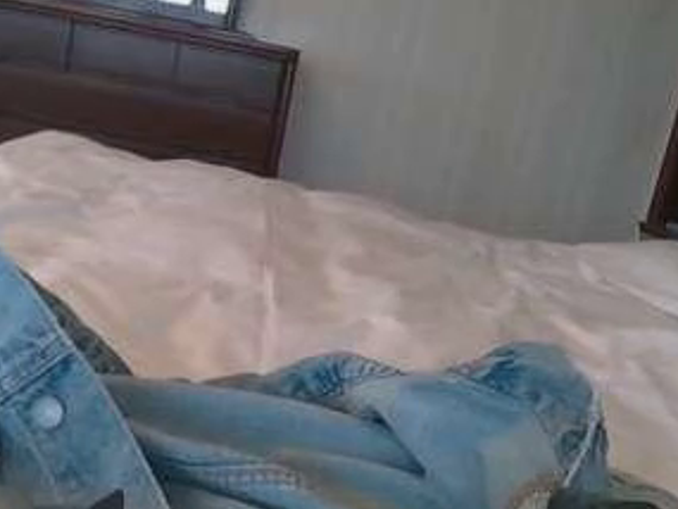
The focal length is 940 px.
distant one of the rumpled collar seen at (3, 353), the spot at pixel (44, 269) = spot at pixel (44, 269)
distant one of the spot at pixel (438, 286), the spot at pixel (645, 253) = spot at pixel (645, 253)
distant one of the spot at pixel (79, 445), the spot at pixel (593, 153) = spot at pixel (593, 153)
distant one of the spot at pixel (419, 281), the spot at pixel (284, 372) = spot at pixel (419, 281)
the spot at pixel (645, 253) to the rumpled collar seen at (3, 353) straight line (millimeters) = 1365
